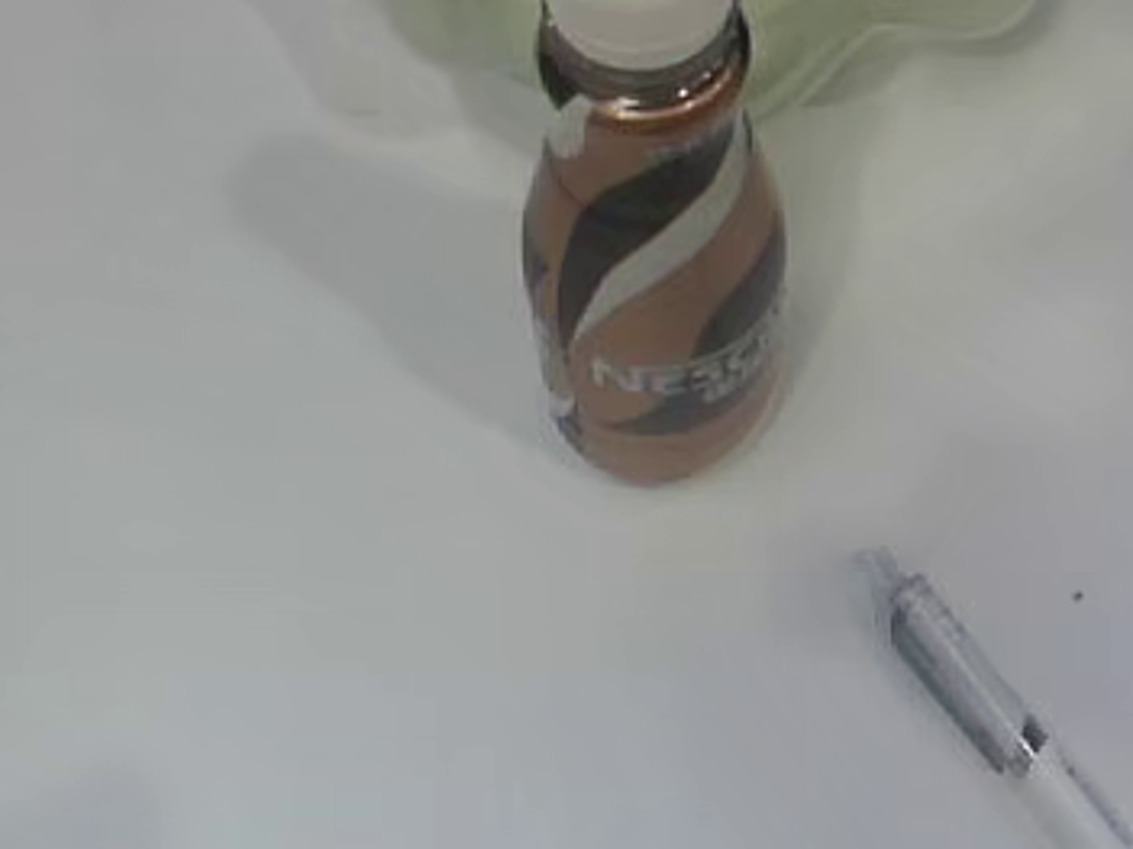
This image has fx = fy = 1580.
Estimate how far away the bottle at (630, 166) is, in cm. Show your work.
True size: about 4.3 cm
Edge pixels: (540, 166), (763, 166)
Size in the image = 763 - 540 = 223 px
Depth = focal length * true size / size in the image = 1580 * 4.3 / 223 = 30.5 cm
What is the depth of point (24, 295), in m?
0.418
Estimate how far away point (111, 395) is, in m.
0.408
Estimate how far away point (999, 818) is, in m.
0.368
